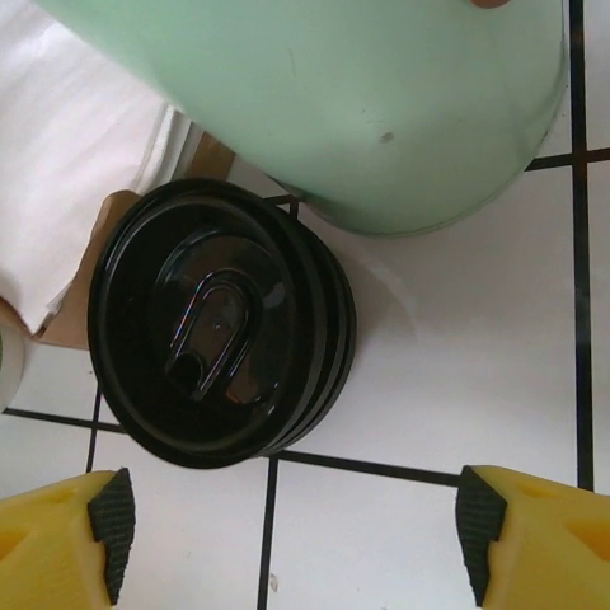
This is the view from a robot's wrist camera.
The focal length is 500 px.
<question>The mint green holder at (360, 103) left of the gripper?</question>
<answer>no</answer>
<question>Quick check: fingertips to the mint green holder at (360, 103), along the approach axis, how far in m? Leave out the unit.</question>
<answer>0.052</answer>
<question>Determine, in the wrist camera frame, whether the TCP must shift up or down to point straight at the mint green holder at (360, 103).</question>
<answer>up</answer>
